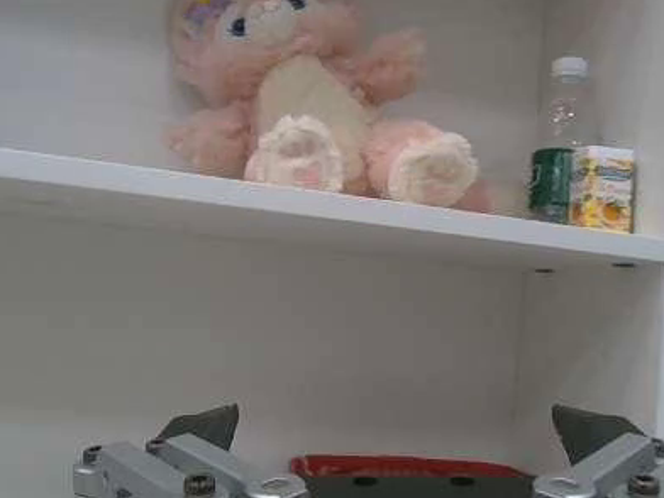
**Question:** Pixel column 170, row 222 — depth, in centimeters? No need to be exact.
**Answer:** 58

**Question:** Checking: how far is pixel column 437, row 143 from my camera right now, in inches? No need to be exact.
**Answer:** 20

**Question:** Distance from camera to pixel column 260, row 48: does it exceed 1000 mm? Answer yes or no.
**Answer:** no

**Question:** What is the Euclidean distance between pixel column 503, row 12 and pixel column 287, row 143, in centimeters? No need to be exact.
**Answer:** 39

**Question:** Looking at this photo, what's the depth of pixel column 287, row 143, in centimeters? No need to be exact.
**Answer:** 50

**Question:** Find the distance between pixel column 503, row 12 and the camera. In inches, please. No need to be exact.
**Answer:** 30

